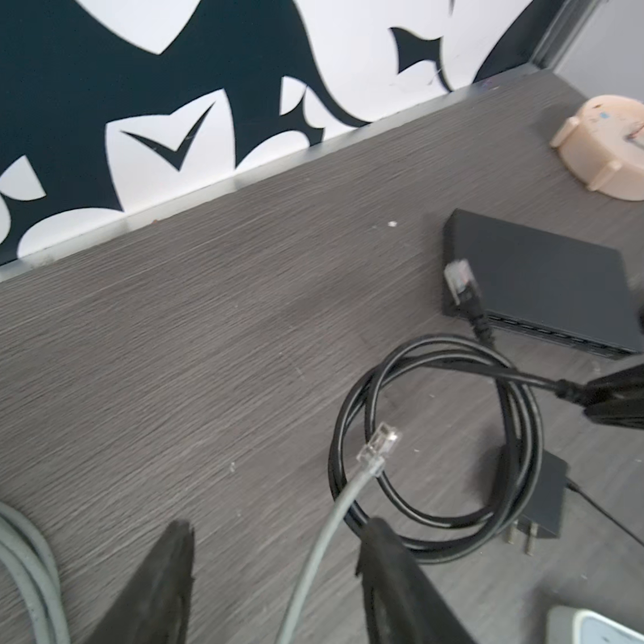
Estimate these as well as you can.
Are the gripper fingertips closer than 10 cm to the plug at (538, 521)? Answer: Nope.
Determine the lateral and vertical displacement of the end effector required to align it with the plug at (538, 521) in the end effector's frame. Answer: 17.1 cm to the right, then 12.7 cm down.
